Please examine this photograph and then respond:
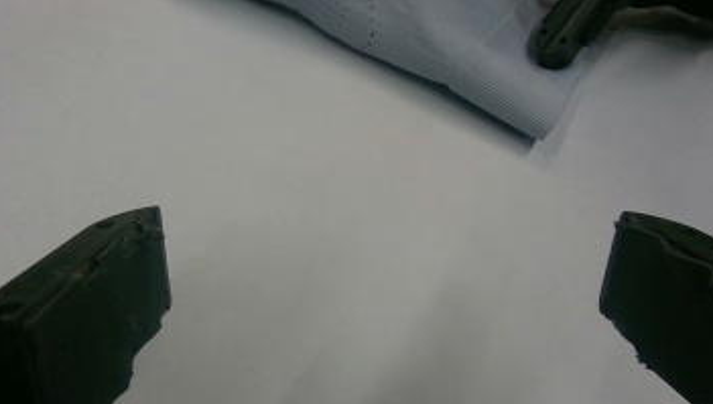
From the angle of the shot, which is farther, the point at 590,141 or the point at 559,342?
the point at 590,141

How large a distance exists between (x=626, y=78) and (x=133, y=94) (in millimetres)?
283

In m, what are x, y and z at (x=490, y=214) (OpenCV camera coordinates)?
(0.058, 0.005, 0.194)

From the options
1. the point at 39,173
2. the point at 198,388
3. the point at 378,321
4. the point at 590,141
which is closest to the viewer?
the point at 198,388

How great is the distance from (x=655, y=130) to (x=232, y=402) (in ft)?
0.825

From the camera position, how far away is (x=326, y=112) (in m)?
0.223

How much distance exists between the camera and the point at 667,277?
74 mm

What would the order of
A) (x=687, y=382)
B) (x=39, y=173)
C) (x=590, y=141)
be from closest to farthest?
1. (x=687, y=382)
2. (x=39, y=173)
3. (x=590, y=141)

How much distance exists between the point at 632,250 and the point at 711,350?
0.77 inches

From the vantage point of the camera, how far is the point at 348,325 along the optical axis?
0.505ft

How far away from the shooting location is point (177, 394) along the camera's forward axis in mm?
133

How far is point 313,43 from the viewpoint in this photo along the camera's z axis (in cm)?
25.9

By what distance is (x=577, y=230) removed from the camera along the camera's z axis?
0.636 ft

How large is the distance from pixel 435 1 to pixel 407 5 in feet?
0.051

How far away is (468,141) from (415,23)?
69mm

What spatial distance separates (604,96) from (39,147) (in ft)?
0.962

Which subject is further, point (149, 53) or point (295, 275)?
point (149, 53)

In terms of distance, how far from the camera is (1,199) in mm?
168

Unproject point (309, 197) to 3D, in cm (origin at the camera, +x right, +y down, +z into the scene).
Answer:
(-2.0, -0.2, 18.8)

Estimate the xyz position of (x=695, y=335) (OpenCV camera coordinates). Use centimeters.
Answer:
(5.3, 2.1, 6.9)

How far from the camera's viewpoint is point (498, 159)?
0.710 feet

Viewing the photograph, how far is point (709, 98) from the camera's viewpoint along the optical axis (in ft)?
0.890

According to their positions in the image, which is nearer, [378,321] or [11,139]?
[378,321]
